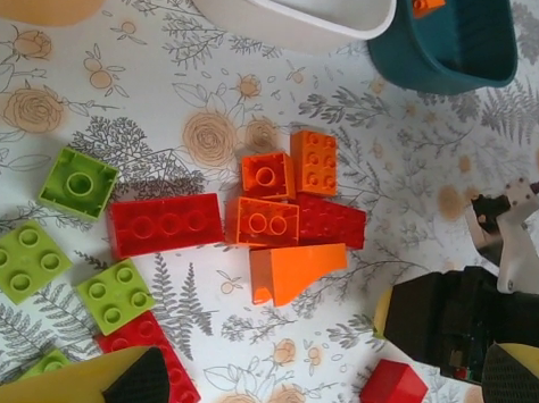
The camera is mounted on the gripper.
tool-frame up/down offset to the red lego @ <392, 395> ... down: 20.6cm
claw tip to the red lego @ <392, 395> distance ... 27.2cm
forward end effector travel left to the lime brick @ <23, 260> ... 11.6cm
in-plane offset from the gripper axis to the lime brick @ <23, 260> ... left: 15.0cm and down: 5.0cm
